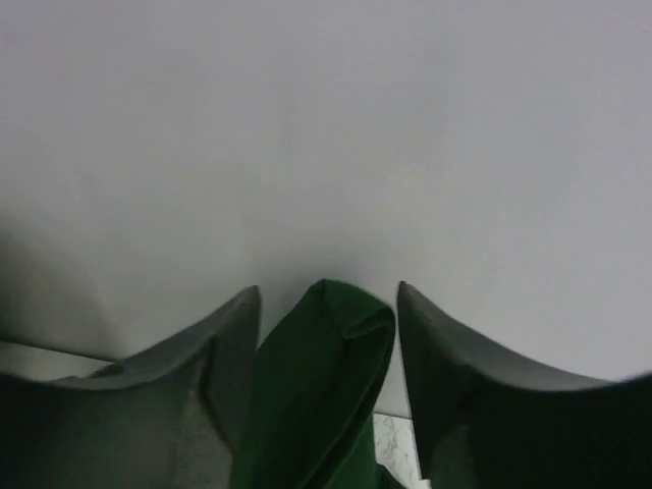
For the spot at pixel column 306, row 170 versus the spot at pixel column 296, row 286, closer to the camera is the spot at pixel column 306, row 170.
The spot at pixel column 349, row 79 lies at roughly 13 cm from the camera.
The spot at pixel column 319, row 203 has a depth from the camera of 17 cm.
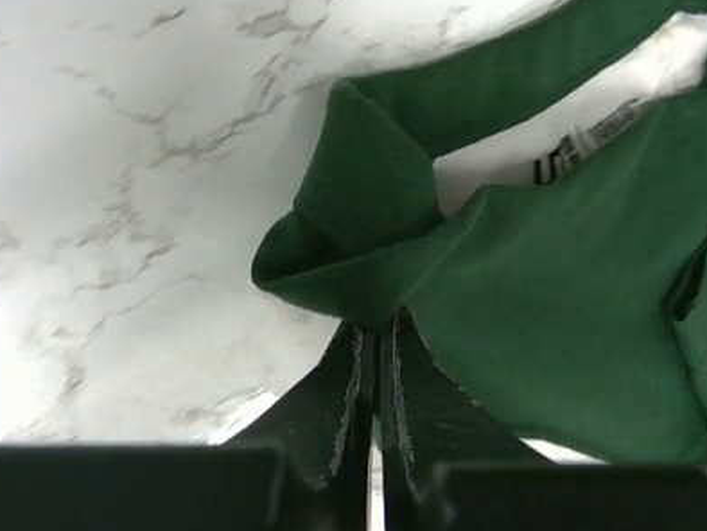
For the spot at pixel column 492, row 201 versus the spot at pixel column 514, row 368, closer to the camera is the spot at pixel column 492, row 201.
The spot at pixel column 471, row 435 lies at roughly 8 cm from the camera.
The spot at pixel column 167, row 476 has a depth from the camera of 3 cm.
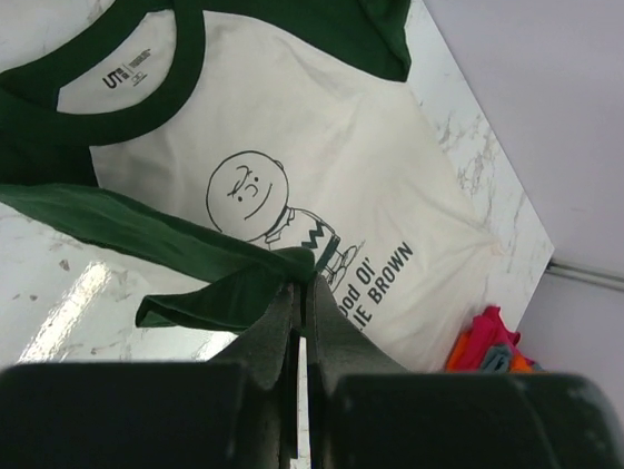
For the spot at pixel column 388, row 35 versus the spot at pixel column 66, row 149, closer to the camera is the spot at pixel column 66, row 149.
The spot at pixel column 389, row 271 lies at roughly 60 cm from the camera.
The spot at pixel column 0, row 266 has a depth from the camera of 33 cm.
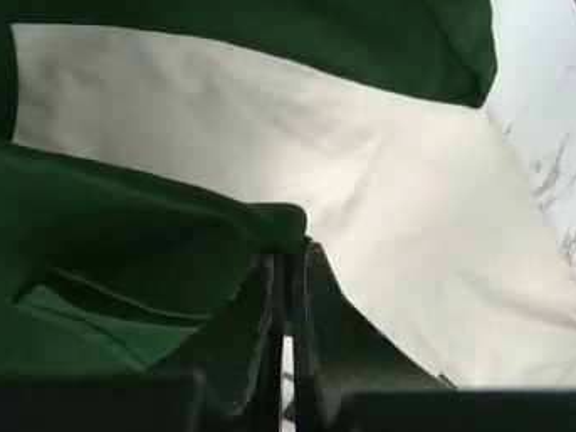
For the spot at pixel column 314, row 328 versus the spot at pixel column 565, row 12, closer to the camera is the spot at pixel column 314, row 328.
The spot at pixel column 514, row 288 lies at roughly 51 cm from the camera.
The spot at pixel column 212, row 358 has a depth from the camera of 9 cm.
